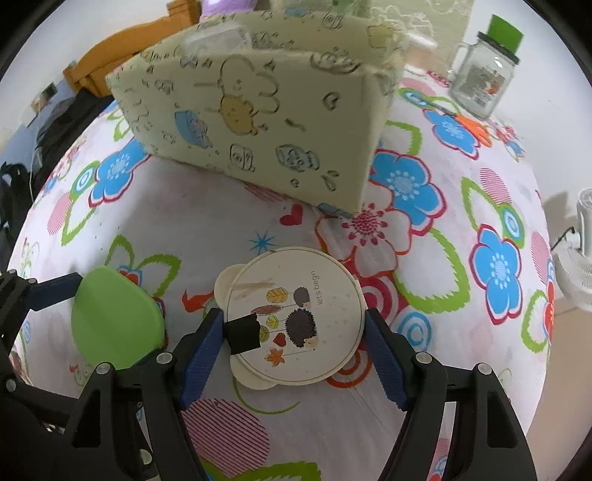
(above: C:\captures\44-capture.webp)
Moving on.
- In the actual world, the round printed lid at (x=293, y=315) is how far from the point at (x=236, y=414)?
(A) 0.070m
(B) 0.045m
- (A) 0.070m
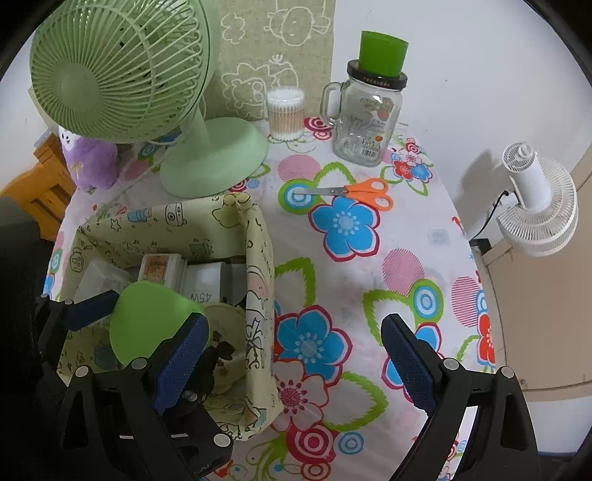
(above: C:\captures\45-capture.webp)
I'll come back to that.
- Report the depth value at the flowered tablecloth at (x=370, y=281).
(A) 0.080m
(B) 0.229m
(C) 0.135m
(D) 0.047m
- (B) 0.229m
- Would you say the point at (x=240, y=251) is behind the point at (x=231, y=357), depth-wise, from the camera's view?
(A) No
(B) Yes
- (B) Yes
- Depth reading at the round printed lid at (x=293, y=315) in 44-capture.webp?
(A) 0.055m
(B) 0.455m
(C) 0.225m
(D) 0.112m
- (D) 0.112m
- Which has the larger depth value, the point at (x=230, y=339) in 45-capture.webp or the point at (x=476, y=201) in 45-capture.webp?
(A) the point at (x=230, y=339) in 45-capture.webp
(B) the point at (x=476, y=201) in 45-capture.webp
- (B) the point at (x=476, y=201) in 45-capture.webp
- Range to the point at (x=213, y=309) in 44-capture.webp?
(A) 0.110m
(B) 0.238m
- (A) 0.110m
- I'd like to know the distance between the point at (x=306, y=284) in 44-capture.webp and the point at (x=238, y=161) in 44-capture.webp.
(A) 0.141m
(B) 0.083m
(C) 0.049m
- (B) 0.083m
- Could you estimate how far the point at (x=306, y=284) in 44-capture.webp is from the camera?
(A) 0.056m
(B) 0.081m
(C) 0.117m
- (C) 0.117m
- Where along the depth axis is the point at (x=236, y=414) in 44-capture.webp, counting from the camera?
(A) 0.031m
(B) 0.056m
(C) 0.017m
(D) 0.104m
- (D) 0.104m
